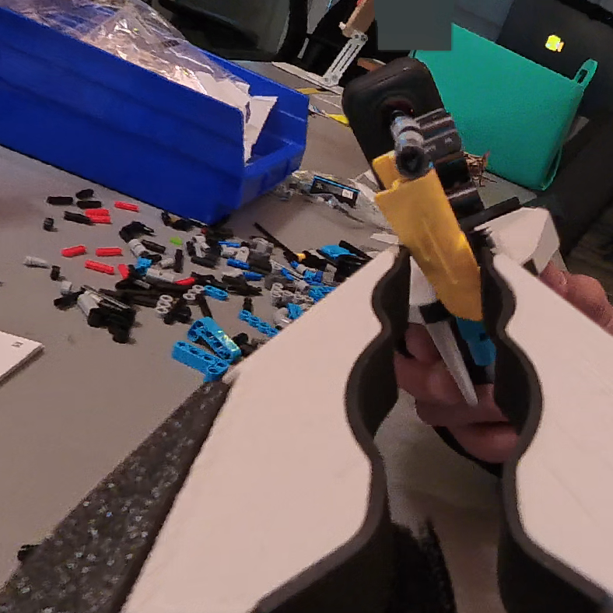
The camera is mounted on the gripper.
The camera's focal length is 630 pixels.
Relative to the camera, the spot at pixel x=581, y=76 sits at a depth of 1409 millimeters.
Of the two, the blue bin at x=73, y=85 and the spot at pixel x=166, y=342, the one nearest the camera is the spot at pixel x=166, y=342.
Of the spot at pixel x=604, y=552 and the spot at pixel x=7, y=546, the shallower in depth is the spot at pixel x=604, y=552.
The distance between the camera and the spot at pixel x=359, y=129 comes out to 301 millimeters.
